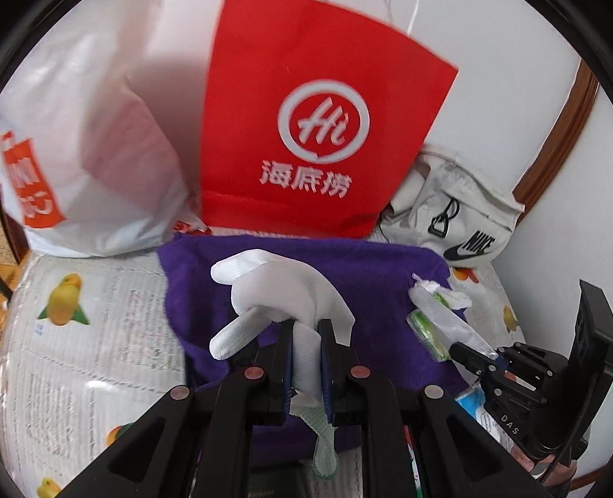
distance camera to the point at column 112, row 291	187 mm
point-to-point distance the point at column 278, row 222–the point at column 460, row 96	376 mm
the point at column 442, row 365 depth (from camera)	238 mm
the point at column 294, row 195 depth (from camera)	262 mm
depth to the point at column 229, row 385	67 mm
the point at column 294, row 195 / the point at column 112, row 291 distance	226 mm
